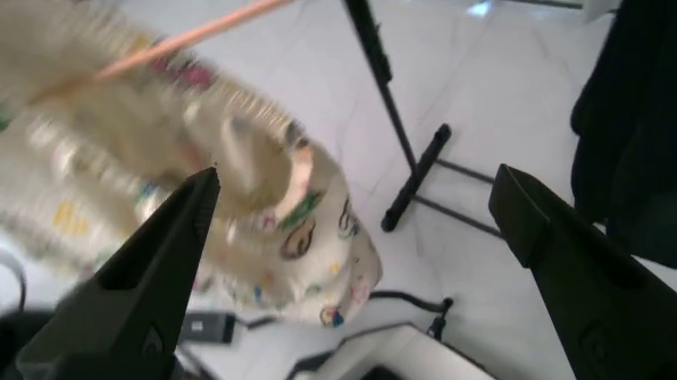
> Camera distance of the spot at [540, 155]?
1.098 m
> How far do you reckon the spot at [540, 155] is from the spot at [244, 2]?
1.771 m
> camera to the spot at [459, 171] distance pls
1.162 m
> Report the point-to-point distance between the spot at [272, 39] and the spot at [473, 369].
1.669 m
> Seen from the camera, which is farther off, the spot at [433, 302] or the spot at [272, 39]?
The spot at [272, 39]
